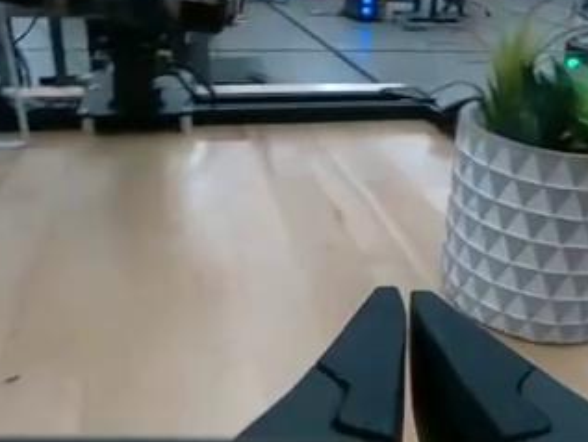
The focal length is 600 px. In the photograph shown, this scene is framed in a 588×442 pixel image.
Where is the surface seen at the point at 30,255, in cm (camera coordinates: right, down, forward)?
(-18.8, 2.5, 45.3)

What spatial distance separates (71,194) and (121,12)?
0.532ft

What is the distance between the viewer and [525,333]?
0.361 m

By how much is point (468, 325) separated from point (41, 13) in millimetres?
531

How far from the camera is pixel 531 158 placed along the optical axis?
1.042 feet

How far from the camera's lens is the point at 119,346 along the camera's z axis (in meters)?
0.359

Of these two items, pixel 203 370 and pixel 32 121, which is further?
pixel 32 121

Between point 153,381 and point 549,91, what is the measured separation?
269 millimetres

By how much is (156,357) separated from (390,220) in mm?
240

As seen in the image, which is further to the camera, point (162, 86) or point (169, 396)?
point (162, 86)

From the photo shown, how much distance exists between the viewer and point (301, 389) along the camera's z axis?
2.74 inches

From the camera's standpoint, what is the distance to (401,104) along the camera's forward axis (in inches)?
30.60

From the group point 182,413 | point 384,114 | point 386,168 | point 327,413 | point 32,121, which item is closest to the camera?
point 327,413

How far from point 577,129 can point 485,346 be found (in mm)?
281

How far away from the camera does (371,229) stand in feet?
1.629

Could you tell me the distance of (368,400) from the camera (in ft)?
0.215

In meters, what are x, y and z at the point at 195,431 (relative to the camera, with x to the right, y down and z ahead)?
(-0.047, 0.103, 0.300)

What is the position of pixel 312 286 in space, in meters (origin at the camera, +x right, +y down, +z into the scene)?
(0.014, 0.045, 0.417)

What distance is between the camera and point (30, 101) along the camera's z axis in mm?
716

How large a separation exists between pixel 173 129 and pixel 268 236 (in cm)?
28.2

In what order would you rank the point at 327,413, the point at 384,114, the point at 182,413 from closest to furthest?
the point at 327,413 < the point at 182,413 < the point at 384,114

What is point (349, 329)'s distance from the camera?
0.087 metres
